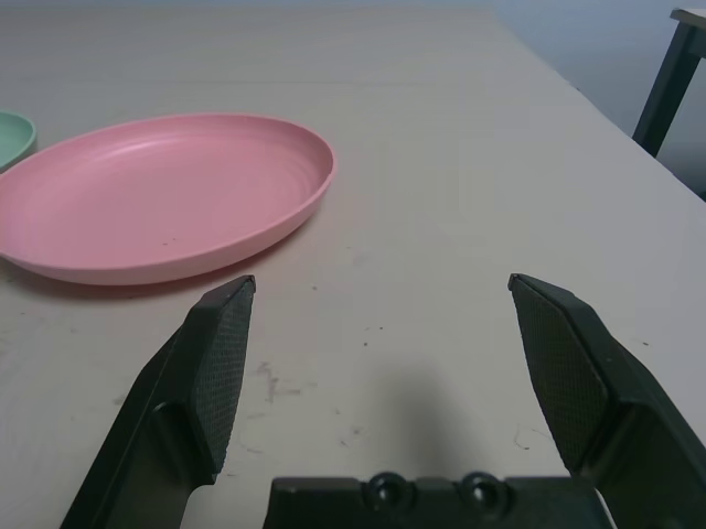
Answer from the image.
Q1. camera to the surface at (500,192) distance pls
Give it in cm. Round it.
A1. 28 centimeters.

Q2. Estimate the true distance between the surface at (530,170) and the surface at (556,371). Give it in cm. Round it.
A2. 24 centimeters.

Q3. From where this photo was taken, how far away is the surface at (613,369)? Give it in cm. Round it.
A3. 8 centimeters.

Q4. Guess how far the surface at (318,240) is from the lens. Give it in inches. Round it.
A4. 10 inches.

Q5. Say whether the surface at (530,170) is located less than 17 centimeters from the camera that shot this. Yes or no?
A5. No.

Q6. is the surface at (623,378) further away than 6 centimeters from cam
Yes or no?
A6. Yes.

